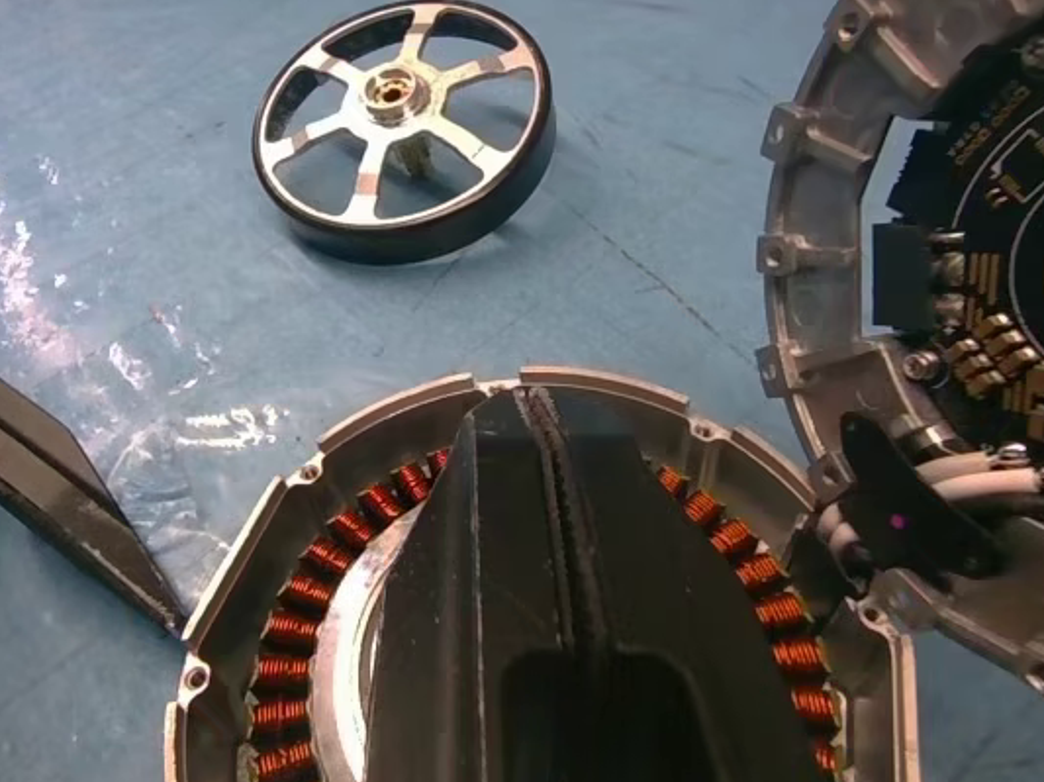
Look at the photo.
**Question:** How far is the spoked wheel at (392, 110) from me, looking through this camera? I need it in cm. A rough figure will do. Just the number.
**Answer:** 20

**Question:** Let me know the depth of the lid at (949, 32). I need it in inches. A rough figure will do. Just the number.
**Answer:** 3

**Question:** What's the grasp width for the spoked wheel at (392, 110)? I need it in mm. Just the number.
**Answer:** 79

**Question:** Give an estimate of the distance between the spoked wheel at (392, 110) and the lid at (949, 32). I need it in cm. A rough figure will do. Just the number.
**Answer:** 14

